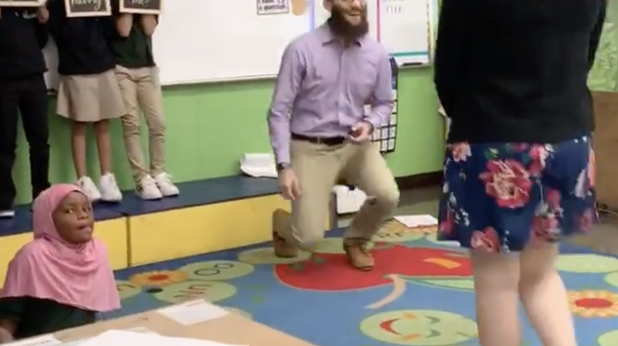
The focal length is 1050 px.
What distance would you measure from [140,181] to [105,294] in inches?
71.1

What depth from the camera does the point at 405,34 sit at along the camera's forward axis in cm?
589

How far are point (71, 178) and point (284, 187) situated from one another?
4.54 ft

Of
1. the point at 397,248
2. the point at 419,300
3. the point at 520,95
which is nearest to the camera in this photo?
the point at 520,95

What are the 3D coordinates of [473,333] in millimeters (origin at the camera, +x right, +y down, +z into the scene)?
(538, 526, 3507)

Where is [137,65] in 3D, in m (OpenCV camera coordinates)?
(-0.77, -0.48, 4.72)

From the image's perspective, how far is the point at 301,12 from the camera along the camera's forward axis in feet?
17.7

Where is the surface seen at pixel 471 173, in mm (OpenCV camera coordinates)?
(368, -1, 2404)

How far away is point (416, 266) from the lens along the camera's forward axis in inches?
170

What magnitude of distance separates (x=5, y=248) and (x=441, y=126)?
116 inches

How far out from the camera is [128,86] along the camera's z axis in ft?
15.4

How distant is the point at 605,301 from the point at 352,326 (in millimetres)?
962

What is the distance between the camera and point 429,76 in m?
6.11

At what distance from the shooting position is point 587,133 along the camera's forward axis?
2.45 meters

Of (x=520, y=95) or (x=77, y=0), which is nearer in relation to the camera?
(x=520, y=95)

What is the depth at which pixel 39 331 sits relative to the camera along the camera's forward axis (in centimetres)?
283

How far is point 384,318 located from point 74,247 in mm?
1232

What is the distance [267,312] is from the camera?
376 cm

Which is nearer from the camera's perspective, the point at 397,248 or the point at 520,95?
the point at 520,95

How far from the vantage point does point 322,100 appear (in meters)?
4.09

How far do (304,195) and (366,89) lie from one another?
485 mm

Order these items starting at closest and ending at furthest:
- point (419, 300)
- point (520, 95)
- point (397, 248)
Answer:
point (520, 95) → point (419, 300) → point (397, 248)

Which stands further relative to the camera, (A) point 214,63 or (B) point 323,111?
(A) point 214,63
